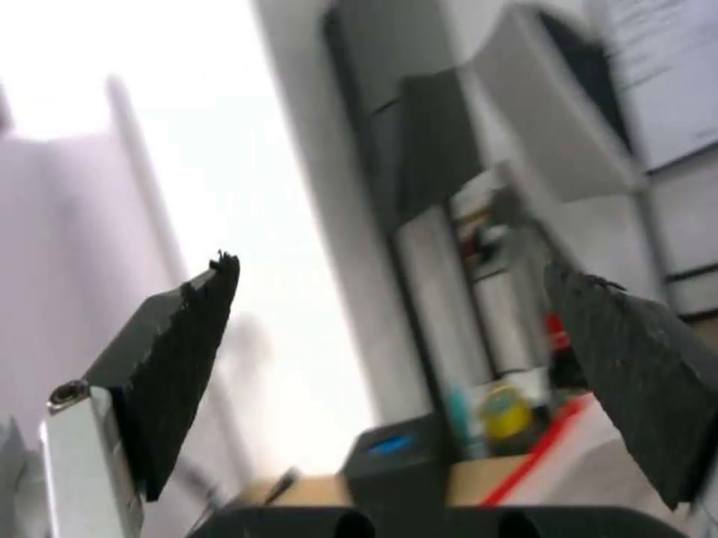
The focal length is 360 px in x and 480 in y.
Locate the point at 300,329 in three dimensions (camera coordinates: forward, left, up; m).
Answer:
(0.965, 0.162, -0.119)

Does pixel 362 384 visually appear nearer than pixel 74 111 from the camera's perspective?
Yes

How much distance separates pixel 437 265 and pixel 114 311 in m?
1.057

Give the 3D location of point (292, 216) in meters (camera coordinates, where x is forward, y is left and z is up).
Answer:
(0.897, 0.169, 0.097)

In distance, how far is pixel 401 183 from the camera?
0.855 metres

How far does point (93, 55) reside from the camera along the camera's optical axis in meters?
1.170

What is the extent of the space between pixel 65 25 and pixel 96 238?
0.527 meters

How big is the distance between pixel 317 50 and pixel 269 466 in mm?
938

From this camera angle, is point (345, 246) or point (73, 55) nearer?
point (345, 246)

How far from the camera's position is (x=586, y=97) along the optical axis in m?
1.358

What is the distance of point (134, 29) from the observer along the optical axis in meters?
1.050

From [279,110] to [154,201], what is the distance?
57.6 cm

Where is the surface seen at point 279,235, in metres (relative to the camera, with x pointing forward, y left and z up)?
(0.934, 0.211, 0.064)

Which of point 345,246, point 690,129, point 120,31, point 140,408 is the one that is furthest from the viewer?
point 690,129

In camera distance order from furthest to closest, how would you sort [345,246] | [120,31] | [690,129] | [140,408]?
[690,129] → [120,31] → [345,246] → [140,408]

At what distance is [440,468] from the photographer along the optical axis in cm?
66.8

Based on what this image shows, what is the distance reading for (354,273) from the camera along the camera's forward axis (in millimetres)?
874

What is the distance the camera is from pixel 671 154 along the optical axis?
2.112 metres

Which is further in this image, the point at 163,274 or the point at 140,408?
the point at 163,274

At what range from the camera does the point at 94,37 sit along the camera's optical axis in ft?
3.783

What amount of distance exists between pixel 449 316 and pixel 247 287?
2.159 feet

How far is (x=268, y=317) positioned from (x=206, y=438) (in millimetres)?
418

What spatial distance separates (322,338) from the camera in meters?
0.929
